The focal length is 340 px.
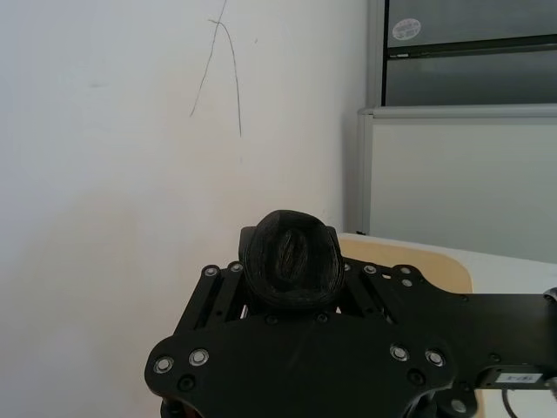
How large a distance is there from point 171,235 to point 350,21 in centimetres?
81.3

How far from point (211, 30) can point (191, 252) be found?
0.22m

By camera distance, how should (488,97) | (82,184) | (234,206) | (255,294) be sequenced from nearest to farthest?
1. (255,294)
2. (82,184)
3. (234,206)
4. (488,97)

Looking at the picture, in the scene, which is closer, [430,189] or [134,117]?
[134,117]

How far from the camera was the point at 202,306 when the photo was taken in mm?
144

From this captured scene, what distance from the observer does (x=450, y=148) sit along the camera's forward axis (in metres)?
0.93

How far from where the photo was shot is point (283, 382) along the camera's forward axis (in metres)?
0.10

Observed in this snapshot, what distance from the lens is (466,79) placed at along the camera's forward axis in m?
1.21

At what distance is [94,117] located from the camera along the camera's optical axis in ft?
0.71

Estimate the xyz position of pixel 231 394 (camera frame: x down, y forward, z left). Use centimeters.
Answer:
(5.5, 10.1, 1.4)

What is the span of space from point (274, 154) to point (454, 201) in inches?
27.45

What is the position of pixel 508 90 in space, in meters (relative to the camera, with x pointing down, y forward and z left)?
(-0.417, 1.179, -0.803)

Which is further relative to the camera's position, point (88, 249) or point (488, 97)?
point (488, 97)

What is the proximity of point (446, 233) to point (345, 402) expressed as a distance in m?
1.04

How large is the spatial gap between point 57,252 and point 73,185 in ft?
0.14

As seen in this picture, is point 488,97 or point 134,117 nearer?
point 134,117

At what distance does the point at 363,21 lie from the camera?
1.03 m

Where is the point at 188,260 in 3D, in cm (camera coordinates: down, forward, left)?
(4.9, 33.1, 8.6)

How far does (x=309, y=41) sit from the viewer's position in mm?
593

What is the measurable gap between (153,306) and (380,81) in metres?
1.18

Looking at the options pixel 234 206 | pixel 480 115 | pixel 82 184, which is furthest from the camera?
pixel 480 115

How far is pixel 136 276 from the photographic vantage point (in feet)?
0.87

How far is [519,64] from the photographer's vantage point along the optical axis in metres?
1.15
